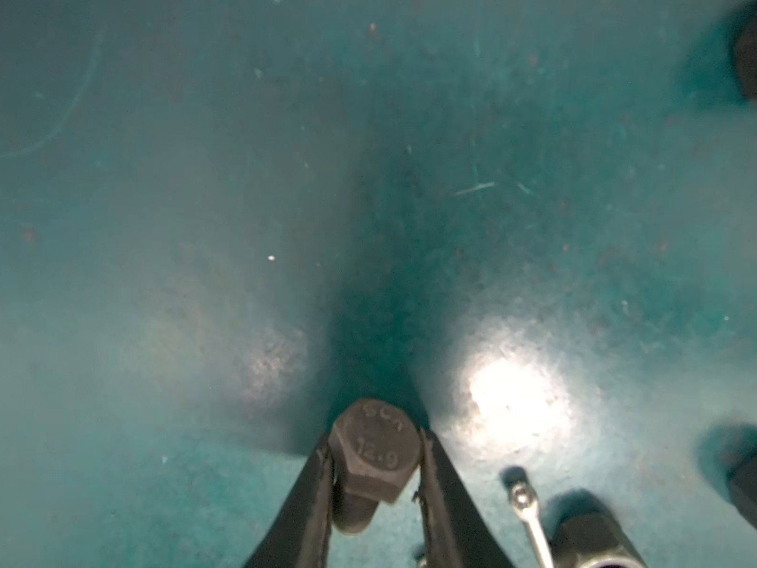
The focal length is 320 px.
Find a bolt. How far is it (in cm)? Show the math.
Pixel: (375, 442)
Endpoints: (334, 467), (417, 462)
Size in pixels = √((417 − 334)² + (467 − 462)²) = 83 px
True size ≈ 2.2 cm
Distance = focal length × true size ÷ size in pixels = 320 × 2.2 ÷ 83 = 8.5 cm
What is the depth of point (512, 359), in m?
0.087
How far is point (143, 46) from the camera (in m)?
0.073
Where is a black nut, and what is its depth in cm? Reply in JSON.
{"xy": [590, 543], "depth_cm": 9.3}
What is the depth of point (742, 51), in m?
0.066
